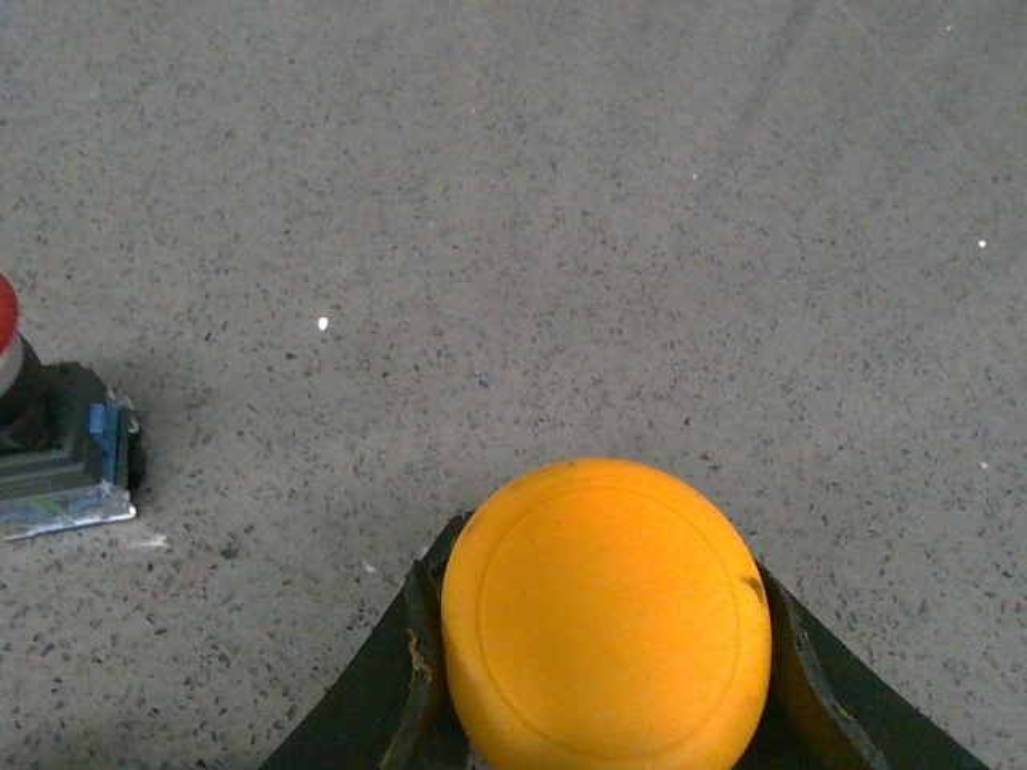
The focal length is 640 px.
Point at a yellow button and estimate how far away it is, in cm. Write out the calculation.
Pixel: (607, 618)
Edges: (442, 614), (769, 614)
Apparent size = 769 − 442 = 327 px
True size ≈ 3.7 cm
Distance = focal length × true size / apparent size = 640 × 3.7 / 327 = 7.2 cm
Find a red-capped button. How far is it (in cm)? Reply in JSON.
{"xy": [50, 441], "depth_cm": 13.8}
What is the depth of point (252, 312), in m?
0.21
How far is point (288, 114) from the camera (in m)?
0.27
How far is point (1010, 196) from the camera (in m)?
0.32
